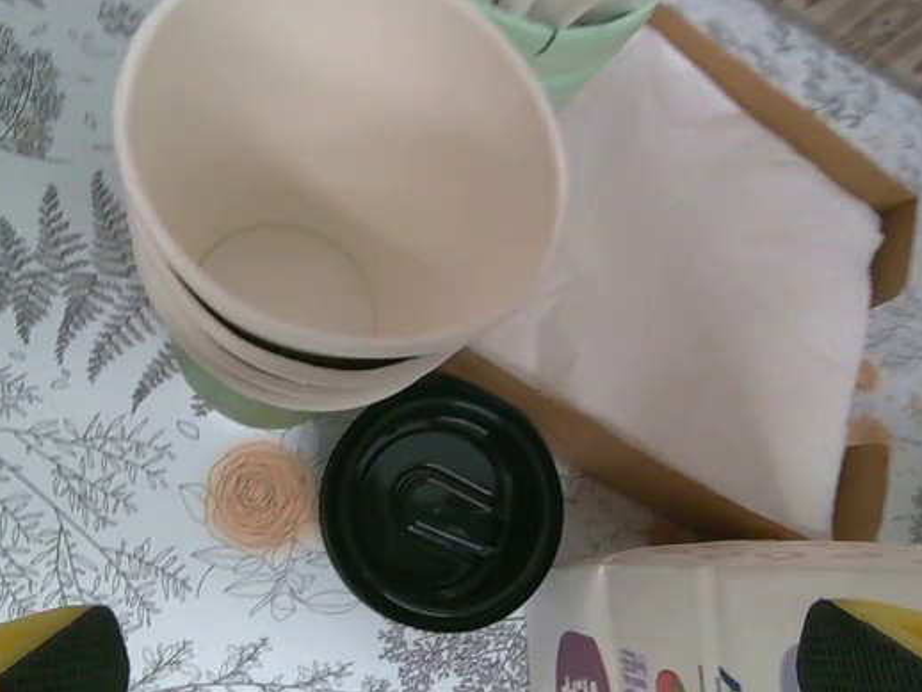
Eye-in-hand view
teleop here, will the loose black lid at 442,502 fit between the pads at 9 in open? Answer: Yes
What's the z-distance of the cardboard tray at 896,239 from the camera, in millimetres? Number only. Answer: 358
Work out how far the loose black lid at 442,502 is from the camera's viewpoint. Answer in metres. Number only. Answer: 0.267
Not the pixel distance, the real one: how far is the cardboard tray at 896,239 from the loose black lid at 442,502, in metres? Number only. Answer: 0.280
